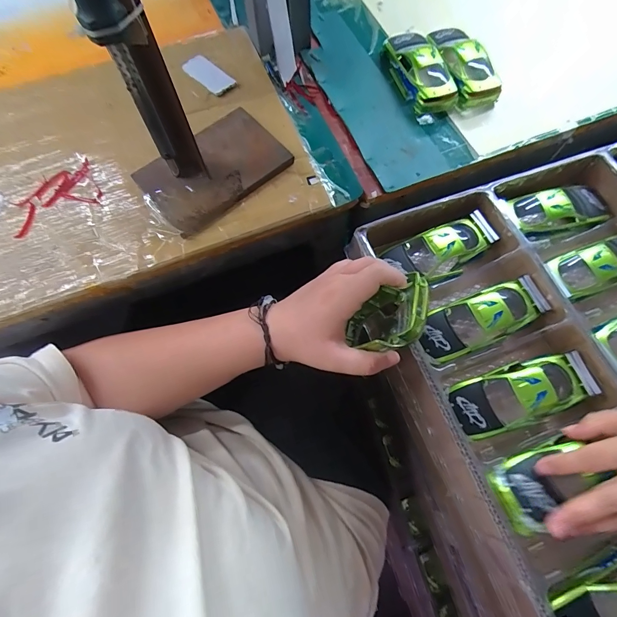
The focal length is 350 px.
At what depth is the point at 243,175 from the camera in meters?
0.38

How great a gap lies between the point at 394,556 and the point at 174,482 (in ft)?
1.92

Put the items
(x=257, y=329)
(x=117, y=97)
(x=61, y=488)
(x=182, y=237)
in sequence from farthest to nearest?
(x=117, y=97) > (x=182, y=237) > (x=257, y=329) > (x=61, y=488)

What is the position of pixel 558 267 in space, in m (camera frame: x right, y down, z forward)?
(0.263, -0.044, 0.365)

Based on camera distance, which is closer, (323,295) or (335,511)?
(323,295)

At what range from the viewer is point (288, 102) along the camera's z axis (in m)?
0.45

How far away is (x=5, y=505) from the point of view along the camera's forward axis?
0.646 ft

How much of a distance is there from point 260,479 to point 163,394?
5.33 inches

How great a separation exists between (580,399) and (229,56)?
57.9 centimetres

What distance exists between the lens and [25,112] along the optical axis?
0.45 m

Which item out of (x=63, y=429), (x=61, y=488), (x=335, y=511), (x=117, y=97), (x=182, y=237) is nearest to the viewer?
(x=61, y=488)

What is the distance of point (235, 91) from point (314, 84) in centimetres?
10.2

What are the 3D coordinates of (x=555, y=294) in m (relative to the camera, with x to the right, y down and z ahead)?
(0.240, -0.014, 0.337)

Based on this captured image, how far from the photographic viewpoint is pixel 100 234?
0.37 m

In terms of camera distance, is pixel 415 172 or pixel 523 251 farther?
pixel 415 172

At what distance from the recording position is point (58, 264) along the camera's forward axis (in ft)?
1.18

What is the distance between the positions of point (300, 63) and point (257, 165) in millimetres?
189

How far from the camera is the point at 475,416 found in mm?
312

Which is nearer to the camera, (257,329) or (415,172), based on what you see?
(257,329)

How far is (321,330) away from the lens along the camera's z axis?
30.2 centimetres

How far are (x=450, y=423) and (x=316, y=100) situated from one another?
0.40 metres

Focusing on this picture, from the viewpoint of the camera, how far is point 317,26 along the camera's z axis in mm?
498

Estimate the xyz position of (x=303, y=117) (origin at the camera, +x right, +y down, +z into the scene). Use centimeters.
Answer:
(-0.7, -23.8, 43.4)
